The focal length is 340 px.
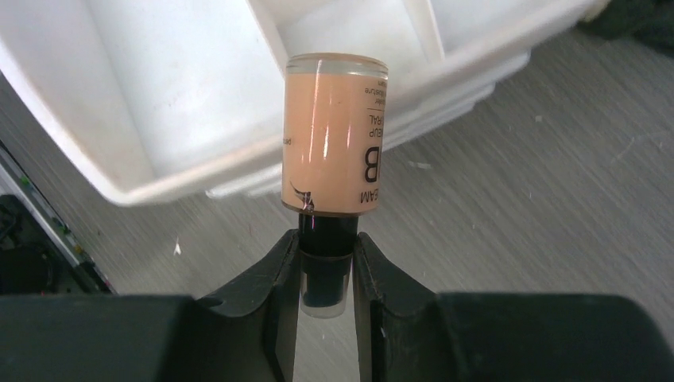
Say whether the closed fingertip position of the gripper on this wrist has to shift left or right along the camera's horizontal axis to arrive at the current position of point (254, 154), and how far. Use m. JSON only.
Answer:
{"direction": "left", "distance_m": 0.030}

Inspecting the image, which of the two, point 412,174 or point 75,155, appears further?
point 412,174

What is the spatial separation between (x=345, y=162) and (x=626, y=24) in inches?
12.39

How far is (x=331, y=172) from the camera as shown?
0.115 meters

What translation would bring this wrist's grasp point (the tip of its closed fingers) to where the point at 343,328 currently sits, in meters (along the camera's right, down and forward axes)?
(0.015, 0.128, 0.228)

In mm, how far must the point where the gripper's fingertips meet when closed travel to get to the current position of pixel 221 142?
71

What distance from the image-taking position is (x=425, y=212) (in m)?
0.359

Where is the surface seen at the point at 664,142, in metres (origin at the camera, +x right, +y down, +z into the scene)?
(0.315, -0.051, 0.323)

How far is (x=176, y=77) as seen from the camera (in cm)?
17.4

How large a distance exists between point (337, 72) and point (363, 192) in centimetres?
4.1

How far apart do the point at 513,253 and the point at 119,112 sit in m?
0.355

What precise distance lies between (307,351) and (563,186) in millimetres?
320

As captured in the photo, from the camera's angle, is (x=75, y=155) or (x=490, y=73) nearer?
(x=75, y=155)

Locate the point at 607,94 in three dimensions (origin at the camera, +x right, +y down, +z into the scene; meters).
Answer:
(0.265, -0.097, 0.328)

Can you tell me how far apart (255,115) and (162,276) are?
32.2 centimetres

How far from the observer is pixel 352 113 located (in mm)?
113

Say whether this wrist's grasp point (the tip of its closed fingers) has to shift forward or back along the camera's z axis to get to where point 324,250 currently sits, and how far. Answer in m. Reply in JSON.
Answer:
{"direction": "back", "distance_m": 0.023}

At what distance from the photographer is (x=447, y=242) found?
357 mm

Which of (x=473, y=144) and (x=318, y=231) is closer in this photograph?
(x=318, y=231)

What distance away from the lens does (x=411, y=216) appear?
362 mm

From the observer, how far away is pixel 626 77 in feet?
1.066

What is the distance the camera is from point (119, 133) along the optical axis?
166mm

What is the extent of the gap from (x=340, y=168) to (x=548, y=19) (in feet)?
0.309

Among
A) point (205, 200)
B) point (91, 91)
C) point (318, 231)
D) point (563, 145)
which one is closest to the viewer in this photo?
point (318, 231)

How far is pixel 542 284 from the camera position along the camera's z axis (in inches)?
13.59

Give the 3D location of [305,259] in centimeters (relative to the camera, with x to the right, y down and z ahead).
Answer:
(-1.0, 2.4, 13.0)

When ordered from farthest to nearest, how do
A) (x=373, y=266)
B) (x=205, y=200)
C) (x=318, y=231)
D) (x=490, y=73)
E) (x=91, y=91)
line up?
(x=205, y=200)
(x=490, y=73)
(x=91, y=91)
(x=318, y=231)
(x=373, y=266)
